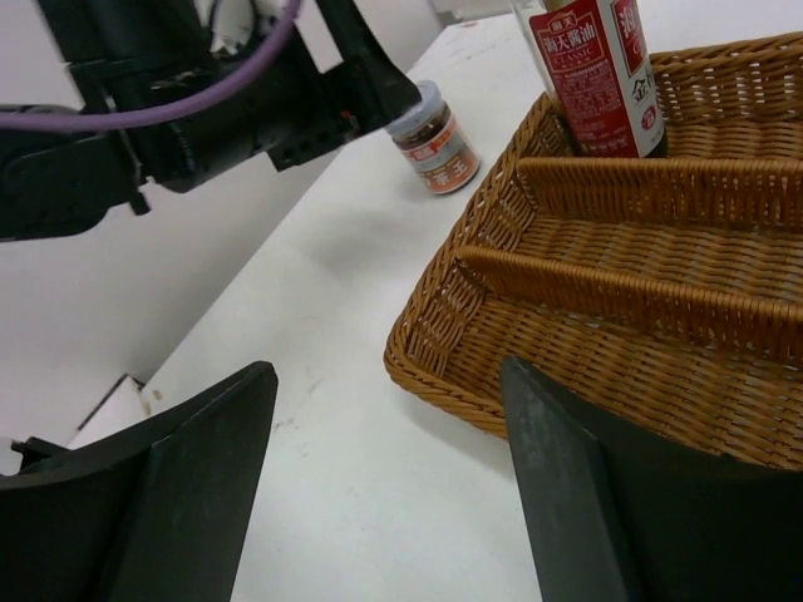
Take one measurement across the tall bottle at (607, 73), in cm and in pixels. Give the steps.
Real size ≈ 6.2 cm
Opposite edges: (548, 88), (650, 63)
Apparent size = sqrt((650 - 548)^2 + (88 - 63)^2) = 105 px
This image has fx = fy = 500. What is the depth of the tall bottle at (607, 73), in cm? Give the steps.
Depth = focal length * real size / apparent size = 500 * 6.2 / 105 = 29.5 cm
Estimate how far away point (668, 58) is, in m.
0.343
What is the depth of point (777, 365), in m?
0.247
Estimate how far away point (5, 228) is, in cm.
24.8
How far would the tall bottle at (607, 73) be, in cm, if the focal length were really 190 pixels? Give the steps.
Depth = focal length * real size / apparent size = 190 * 6.2 / 105 = 11.2 cm
